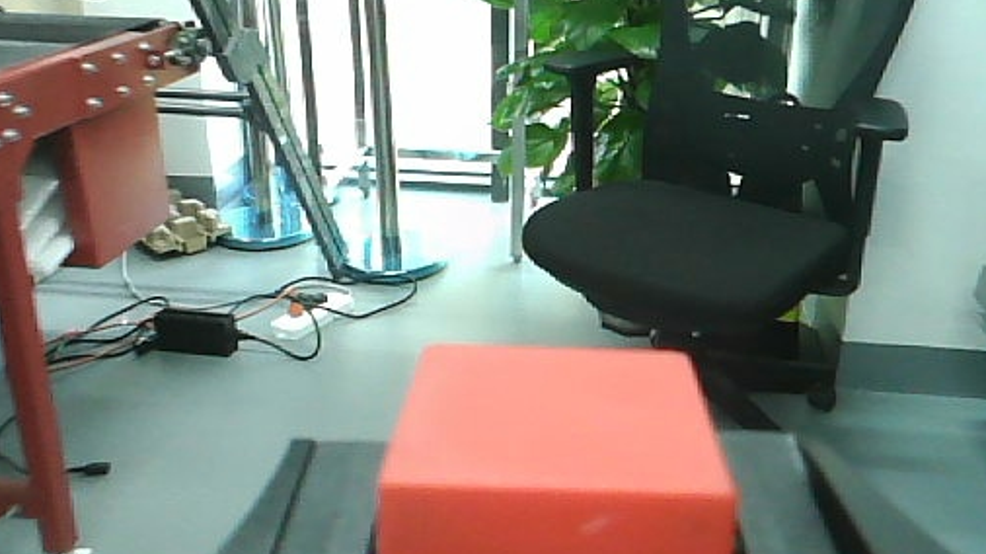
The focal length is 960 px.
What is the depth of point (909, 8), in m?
1.69
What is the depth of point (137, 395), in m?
2.04
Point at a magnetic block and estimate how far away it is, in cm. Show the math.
Pixel: (554, 537)
Edges: (377, 541), (733, 541)
Size in pixels = 733 - 377 = 356 px
Real size ≈ 3.0 cm
Depth = focal length × real size / size in pixels = 960 × 3.0 / 356 = 8.1 cm
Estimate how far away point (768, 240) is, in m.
1.66
